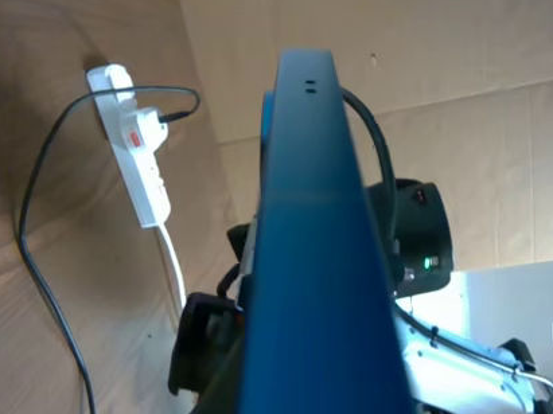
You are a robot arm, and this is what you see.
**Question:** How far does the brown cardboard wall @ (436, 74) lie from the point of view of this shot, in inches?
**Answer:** 33.6 in

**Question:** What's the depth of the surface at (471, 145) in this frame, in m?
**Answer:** 0.898 m

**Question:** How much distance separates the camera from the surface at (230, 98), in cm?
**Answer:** 94.6 cm

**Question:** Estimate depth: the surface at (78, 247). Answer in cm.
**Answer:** 44.7 cm

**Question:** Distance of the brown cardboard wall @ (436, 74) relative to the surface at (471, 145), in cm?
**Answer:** 16.9 cm

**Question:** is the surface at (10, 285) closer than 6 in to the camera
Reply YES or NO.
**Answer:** NO

